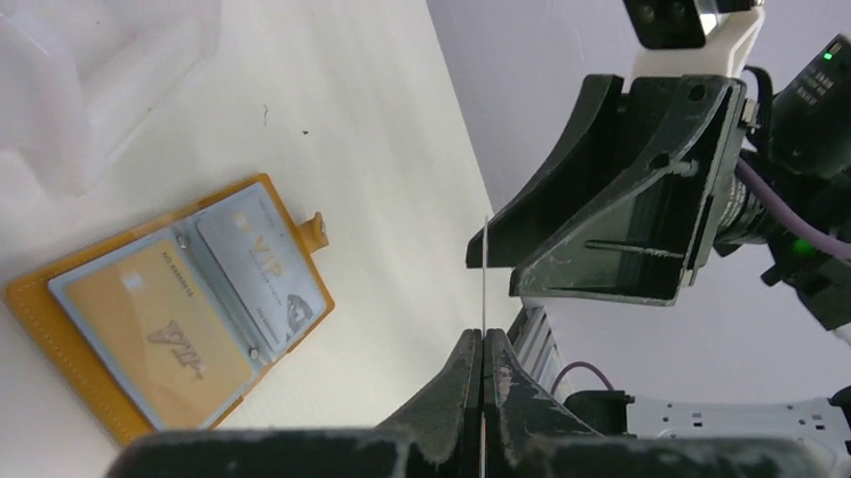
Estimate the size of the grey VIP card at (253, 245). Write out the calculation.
Physical span ≈ 9.2 cm
Edges: (225, 199), (305, 329)
Apparent span = √((305 - 225)² + (329 - 199)²) = 153 px
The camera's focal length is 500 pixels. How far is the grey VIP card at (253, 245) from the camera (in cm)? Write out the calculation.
Distance = focal length × physical span / apparent span = 500 × 9.2 / 153 = 30.1 cm
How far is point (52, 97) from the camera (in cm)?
18.8
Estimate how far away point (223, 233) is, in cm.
27.5
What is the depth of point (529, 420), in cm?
8.0
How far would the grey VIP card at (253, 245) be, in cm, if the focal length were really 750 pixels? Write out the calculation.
Distance = focal length × physical span / apparent span = 750 × 9.2 / 153 = 45.1 cm
